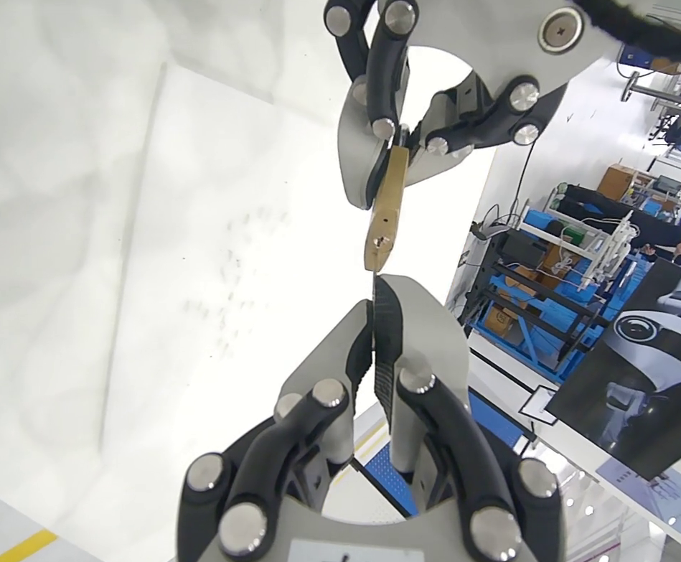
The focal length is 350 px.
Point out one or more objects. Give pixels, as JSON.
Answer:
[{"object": "thin dark blade", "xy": [381, 287]}]

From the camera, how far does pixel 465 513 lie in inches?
2.35

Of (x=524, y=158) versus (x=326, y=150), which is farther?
(x=524, y=158)

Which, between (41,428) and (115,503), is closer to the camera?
(41,428)

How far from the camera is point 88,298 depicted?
0.210 m

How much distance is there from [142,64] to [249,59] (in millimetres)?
60

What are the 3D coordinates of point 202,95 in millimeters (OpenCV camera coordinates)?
(-77, -104, 195)

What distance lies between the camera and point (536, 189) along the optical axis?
9.779 feet

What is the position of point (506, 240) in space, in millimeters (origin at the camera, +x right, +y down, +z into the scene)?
(1210, -293, 2398)

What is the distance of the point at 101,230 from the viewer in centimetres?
19.6

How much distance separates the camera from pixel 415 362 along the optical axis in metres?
0.090

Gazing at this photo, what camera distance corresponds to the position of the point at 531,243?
2.251 m

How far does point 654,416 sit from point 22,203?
279.8 centimetres

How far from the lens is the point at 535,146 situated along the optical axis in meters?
2.479

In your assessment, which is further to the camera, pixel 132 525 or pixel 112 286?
pixel 132 525

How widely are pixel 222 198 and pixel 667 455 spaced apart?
285.1 centimetres

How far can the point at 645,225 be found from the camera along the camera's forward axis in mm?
3008
